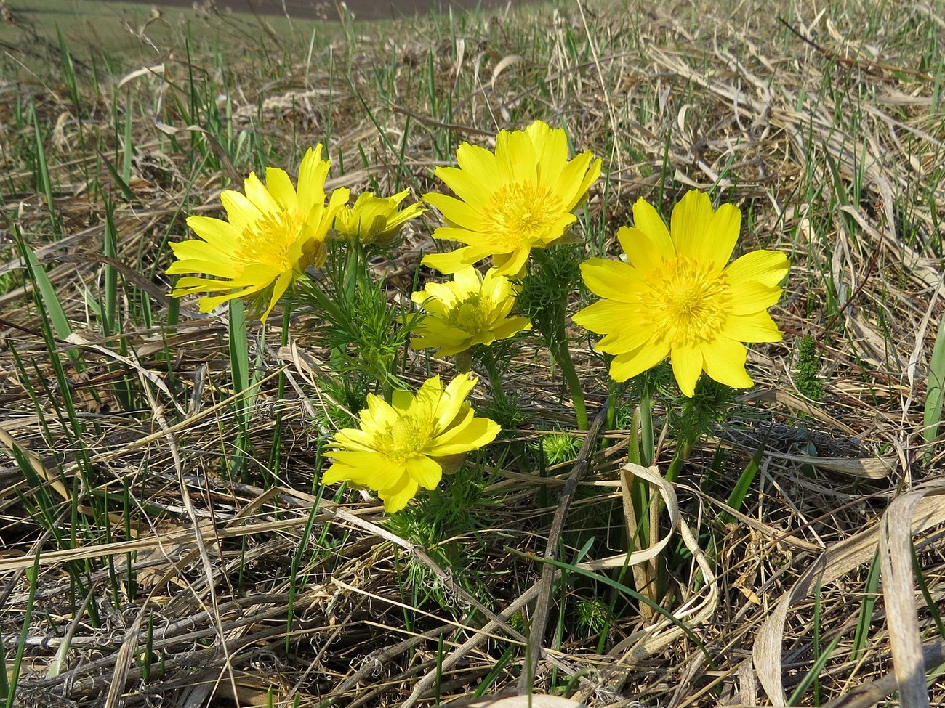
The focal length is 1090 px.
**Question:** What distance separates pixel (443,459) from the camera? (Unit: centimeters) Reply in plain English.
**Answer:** Its depth is about 29.2 centimeters.

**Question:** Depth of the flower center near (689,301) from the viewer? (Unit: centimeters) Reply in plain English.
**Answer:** Somewhere near 28.9 centimeters.

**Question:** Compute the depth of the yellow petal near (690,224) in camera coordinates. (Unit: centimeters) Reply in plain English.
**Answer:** Approximately 29.2 centimeters.

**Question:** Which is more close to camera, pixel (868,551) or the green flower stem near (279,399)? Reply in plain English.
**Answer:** Pixel (868,551), I think.

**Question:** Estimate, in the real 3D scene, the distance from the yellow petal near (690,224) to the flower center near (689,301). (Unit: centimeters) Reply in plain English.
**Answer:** Just about 2.1 centimeters.

